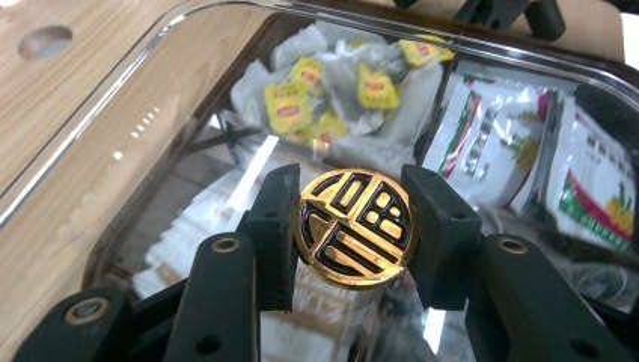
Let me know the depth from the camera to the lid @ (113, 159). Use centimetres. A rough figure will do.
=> 25cm.
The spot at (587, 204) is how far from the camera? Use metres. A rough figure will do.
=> 0.17m.
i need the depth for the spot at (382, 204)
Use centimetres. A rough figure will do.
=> 9cm.
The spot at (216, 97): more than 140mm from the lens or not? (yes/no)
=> Yes.
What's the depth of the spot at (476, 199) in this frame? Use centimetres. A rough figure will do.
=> 17cm.
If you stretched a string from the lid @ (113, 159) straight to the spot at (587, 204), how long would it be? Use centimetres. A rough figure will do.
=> 31cm.
